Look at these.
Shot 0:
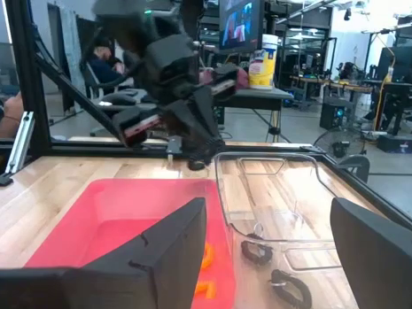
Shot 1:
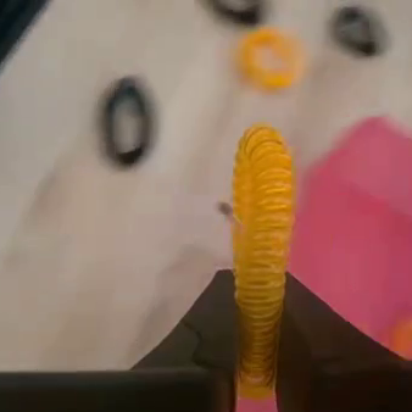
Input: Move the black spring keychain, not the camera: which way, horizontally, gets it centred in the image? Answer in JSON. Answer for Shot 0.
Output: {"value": "left"}
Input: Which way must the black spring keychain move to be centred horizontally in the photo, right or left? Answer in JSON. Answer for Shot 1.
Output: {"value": "right"}
